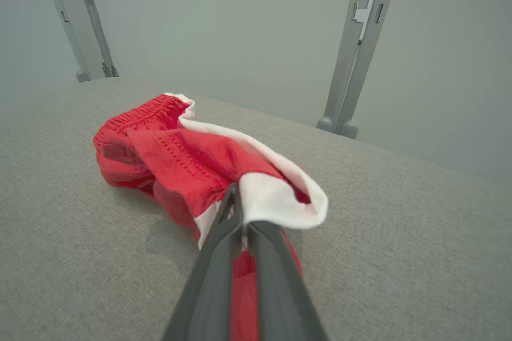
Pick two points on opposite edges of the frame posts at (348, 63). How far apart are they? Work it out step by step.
Physical span ≈ 7.3 cm
Edges: (336, 60), (368, 68)
Apparent span = √((368 - 336)² + (68 - 60)²) = 33 px
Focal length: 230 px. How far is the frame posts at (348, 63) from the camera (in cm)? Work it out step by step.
Depth = focal length × physical span / apparent span = 230 × 7.3 / 33 = 50.9 cm
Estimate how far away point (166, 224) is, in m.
0.205
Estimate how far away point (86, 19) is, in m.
0.945
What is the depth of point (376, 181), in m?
0.250
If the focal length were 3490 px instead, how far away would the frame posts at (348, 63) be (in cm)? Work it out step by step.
Depth = focal length × physical span / apparent span = 3490 × 7.3 / 33 = 772.0 cm
